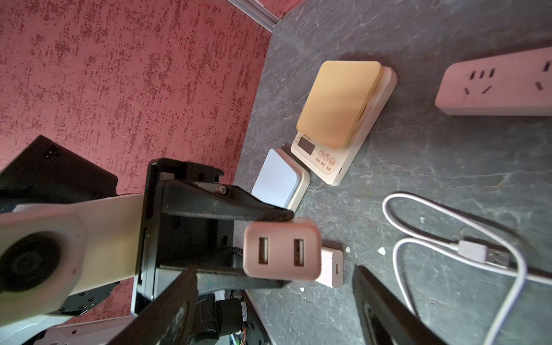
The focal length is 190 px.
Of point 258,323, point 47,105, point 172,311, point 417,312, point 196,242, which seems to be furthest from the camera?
point 47,105

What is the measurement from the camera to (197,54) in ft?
1.937

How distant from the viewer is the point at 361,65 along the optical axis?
28.3 cm

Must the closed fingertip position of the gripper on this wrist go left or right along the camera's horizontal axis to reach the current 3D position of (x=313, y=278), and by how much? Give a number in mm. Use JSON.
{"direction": "right", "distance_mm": 20}

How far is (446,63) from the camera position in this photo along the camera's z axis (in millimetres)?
226

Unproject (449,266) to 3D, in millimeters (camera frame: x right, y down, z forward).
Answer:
(176, 90, 192)

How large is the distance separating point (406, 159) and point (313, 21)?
0.394 metres

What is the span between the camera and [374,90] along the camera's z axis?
0.884 feet

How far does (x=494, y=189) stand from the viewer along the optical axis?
17.8cm

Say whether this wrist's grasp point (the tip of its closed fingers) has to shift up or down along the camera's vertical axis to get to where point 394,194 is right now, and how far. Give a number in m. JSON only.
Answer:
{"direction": "up", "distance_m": 0.021}

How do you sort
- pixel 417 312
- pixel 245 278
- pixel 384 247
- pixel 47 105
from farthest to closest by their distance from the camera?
pixel 47 105
pixel 384 247
pixel 417 312
pixel 245 278

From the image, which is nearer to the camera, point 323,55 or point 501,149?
point 501,149

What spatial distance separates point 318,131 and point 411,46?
162 millimetres

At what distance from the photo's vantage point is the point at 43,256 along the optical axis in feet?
0.261

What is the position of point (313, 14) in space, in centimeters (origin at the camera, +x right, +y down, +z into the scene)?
(10.0, -35.4, 47.5)

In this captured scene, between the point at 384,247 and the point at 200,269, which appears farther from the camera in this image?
the point at 384,247

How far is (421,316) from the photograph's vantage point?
0.660ft

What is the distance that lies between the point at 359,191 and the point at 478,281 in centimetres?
14.0

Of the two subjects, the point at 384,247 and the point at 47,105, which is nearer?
the point at 384,247

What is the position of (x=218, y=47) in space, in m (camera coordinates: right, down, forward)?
(-0.173, -0.362, 0.617)

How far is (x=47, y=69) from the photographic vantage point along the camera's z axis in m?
0.439

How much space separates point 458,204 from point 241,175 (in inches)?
20.82

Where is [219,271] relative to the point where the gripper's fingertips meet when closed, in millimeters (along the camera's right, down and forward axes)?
(-31, 4, 16)

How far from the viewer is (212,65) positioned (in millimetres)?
616

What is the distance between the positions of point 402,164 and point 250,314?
410mm

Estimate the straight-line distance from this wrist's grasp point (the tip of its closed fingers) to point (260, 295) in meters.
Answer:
0.392
